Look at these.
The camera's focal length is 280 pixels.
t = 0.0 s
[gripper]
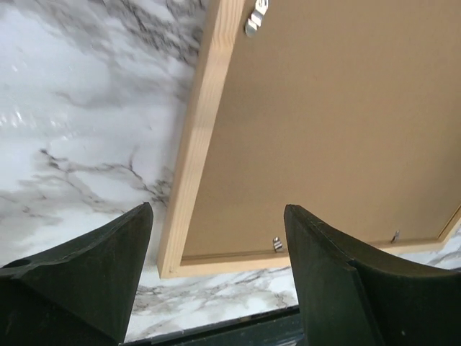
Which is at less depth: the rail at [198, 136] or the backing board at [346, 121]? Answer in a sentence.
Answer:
Looking at the rail at [198, 136] and the backing board at [346, 121], what sits nearer the lens is the rail.
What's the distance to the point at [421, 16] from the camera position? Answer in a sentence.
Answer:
Seen from the camera, the point at [421, 16] lies at a depth of 22.2 cm.
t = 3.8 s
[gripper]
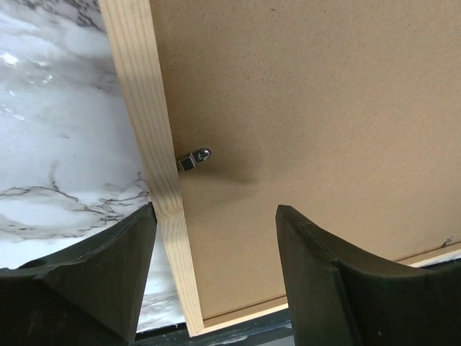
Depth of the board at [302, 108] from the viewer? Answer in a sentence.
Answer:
Looking through the camera, the board at [302, 108] is about 14.4 cm away.
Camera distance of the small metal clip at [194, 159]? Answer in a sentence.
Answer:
The estimated depth of the small metal clip at [194, 159] from the camera is 14.6 cm.
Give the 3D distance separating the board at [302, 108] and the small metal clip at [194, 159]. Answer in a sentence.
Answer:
A straight line from the board at [302, 108] to the small metal clip at [194, 159] would be 6.1 cm long.
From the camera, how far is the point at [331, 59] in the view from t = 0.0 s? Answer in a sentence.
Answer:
The camera is separated from the point at [331, 59] in the view from t = 0.0 s by 21.0 cm.
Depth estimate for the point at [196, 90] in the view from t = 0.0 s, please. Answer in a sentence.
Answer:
By my estimate, the point at [196, 90] in the view from t = 0.0 s is 18.2 cm from the camera.
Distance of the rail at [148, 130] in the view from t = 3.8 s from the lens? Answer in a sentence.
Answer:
By my estimate, the rail at [148, 130] in the view from t = 3.8 s is 11.5 cm from the camera.
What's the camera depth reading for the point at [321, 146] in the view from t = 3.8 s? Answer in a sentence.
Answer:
In camera coordinates, the point at [321, 146] in the view from t = 3.8 s has a depth of 16.4 cm.
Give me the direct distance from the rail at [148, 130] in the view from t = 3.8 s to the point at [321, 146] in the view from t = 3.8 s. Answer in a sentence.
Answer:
The direct distance between the rail at [148, 130] in the view from t = 3.8 s and the point at [321, 146] in the view from t = 3.8 s works out to 9.9 cm.
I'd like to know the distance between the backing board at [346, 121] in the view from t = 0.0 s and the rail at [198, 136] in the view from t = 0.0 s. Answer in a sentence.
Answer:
The Euclidean distance from the backing board at [346, 121] in the view from t = 0.0 s to the rail at [198, 136] in the view from t = 0.0 s measures 13.6 cm.
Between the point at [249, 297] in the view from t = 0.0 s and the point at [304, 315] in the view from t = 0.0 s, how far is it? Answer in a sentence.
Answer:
The Euclidean distance from the point at [304, 315] in the view from t = 0.0 s to the point at [249, 297] in the view from t = 0.0 s measures 24.4 cm.
